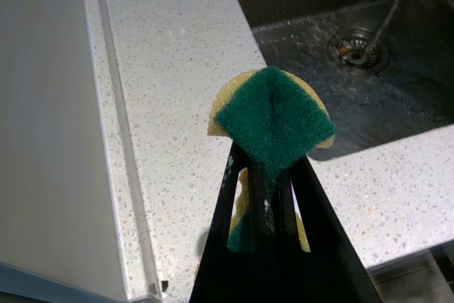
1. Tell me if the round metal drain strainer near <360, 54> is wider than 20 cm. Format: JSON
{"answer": false}
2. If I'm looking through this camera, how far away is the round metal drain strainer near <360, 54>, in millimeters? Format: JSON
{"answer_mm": 693}
